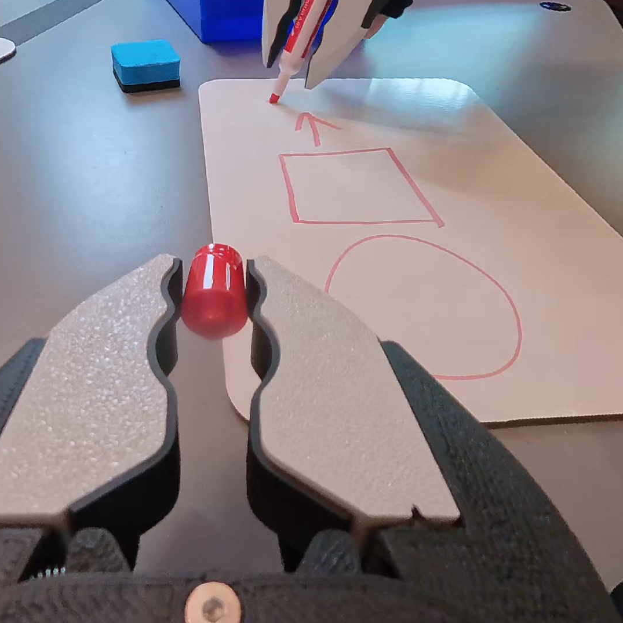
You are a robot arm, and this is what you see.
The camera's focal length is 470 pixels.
Distance (the spot at column 164, row 19, the spot at column 208, row 33) (centimeters): 8
depth offset the spot at column 164, row 19 relative to the spot at column 291, row 342 (centimeters): 37
the spot at column 208, row 33 depth from viewpoint (centimeters): 43
the spot at column 480, row 116 range from camera (centimeters): 39
the spot at column 88, row 344 distance from lens (centimeters): 9
straight-line distance the spot at column 489, row 409 to the spot at column 604, row 229 (centimeters): 16
distance between the spot at column 291, row 342 and the spot at column 88, row 344 (centimeters): 4
